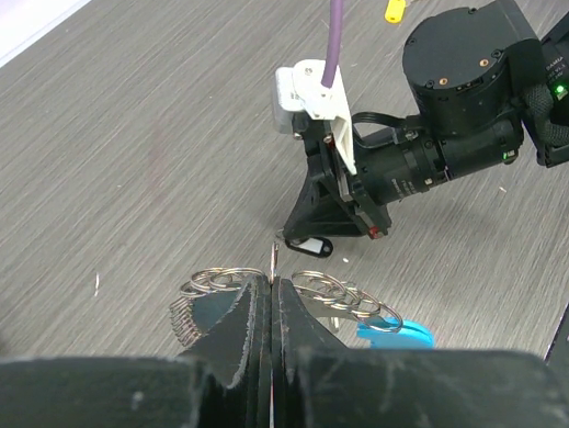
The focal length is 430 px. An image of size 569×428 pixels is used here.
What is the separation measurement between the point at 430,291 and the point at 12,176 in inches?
17.90

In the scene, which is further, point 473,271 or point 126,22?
point 126,22

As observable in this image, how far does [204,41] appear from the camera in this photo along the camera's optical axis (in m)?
0.570

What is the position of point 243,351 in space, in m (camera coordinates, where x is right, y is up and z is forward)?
(-0.008, -0.026, 0.080)

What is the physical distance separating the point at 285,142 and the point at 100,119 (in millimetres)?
221

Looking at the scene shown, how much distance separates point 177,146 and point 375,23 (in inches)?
12.39

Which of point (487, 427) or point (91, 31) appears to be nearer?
point (487, 427)

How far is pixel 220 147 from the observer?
483mm

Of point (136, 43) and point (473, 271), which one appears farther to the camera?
point (136, 43)

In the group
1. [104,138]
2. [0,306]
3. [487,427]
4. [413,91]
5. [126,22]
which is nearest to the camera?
[487,427]

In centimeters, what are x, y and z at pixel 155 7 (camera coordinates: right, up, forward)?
(-18.1, 28.8, 60.6)

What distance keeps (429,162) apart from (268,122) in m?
0.237

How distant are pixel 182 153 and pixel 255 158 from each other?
8.2cm

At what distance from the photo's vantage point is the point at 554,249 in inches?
16.33

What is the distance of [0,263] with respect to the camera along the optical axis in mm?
417

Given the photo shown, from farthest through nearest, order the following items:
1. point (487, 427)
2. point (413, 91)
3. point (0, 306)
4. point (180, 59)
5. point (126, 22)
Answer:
1. point (126, 22)
2. point (180, 59)
3. point (0, 306)
4. point (413, 91)
5. point (487, 427)

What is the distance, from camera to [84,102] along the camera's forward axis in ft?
1.706

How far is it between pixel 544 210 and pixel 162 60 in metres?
0.475

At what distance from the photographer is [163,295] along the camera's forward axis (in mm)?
398

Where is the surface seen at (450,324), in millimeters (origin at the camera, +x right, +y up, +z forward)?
(147, -98, 380)

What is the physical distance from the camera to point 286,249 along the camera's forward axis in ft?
1.375

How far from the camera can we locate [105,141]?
490 millimetres

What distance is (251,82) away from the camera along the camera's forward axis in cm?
53.2
